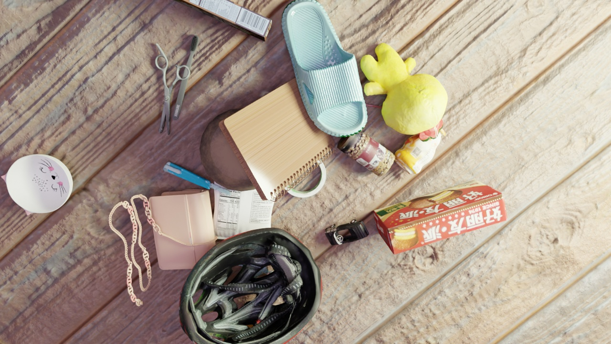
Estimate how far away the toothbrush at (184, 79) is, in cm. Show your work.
Opposite edges: (195, 35), (173, 119)
Real span across the line of sight ≈ 16.7 cm
Apparent span = sqrt((195 - 173)^2 + (119 - 35)^2) = 87 px
Focal length ≈ 440 px
Distance = focal length * real span / apparent span = 440 * 16.7 / 87 = 84.5 cm
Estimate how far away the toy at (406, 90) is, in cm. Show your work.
Opposite edges: (361, 58), (439, 127)
Real span across the line of sight ≈ 20.0 cm
Apparent span = sqrt((439 - 361)^2 + (127 - 58)^2) = 104 px
Distance = focal length * real span / apparent span = 440 * 20.0 / 104 = 84.6 cm
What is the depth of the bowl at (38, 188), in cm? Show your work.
Opposite edges: (3, 178), (72, 178)
Real span across the line of sight ≈ 13.4 cm
Apparent span = 72 - 3 = 69 px
Distance = focal length * real span / apparent span = 440 * 13.4 / 69 = 85.4 cm
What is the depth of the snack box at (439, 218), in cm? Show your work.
Opposite edges: (379, 233), (502, 195)
Real span across the line of sight ≈ 26.3 cm
Apparent span = sqrt((502 - 379)^2 + (233 - 195)^2) = 129 px
Distance = focal length * real span / apparent span = 440 * 26.3 / 129 = 89.7 cm
